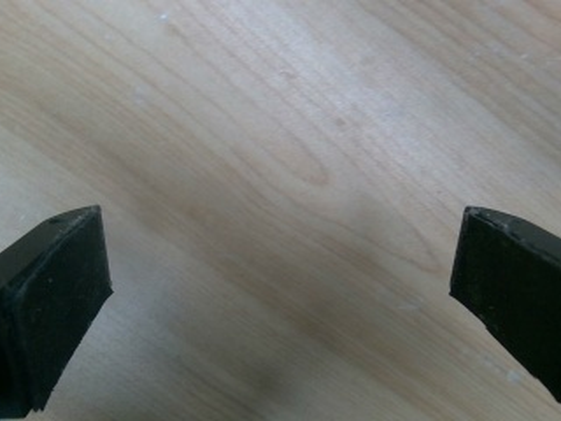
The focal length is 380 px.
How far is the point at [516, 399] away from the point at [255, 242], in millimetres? 108
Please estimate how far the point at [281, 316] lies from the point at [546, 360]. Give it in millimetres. 73
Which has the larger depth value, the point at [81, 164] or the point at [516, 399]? point at [516, 399]
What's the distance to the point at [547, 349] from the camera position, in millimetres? 70
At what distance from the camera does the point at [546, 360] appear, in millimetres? 70
